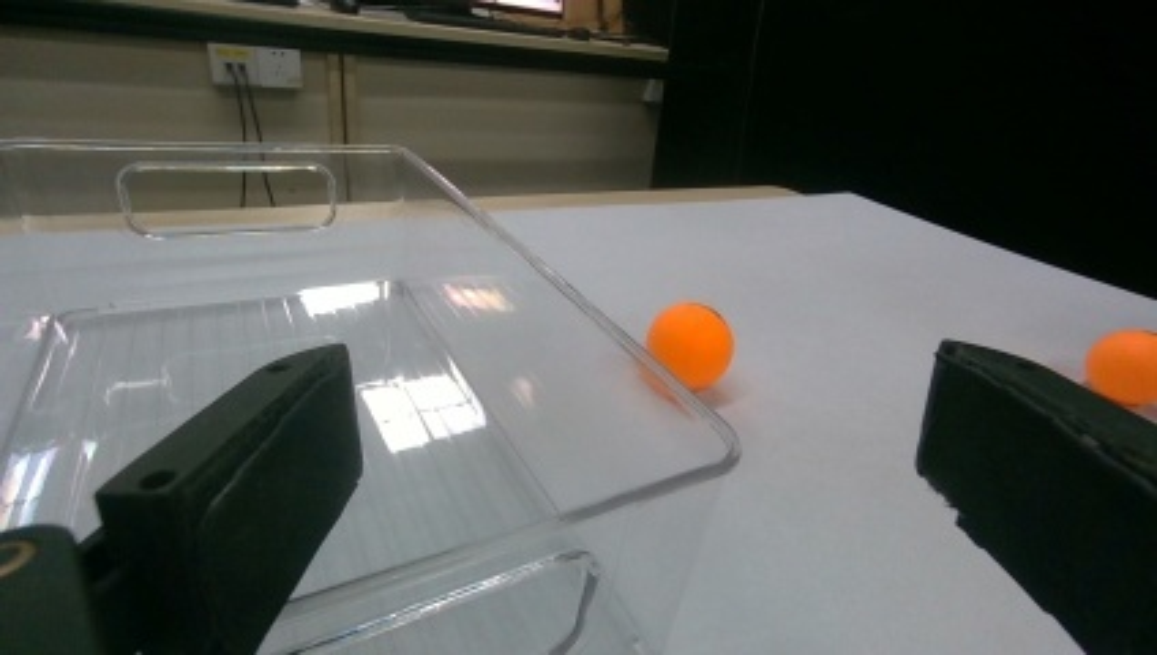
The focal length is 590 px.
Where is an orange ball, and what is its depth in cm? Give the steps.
Location: (689, 334)
Endpoints: (663, 311), (724, 372)
Apparent size = √((724 − 663)² + (372 − 311)²) = 86 px
Physical size ≈ 4.0 cm
Depth = focal length × physical size ÷ apparent size = 590 × 4.0 ÷ 86 = 27.4 cm
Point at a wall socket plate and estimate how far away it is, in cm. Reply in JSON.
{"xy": [271, 64], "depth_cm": 124.4}
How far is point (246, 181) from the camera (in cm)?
133.7
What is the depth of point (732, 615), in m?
0.18
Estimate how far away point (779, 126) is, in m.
1.33
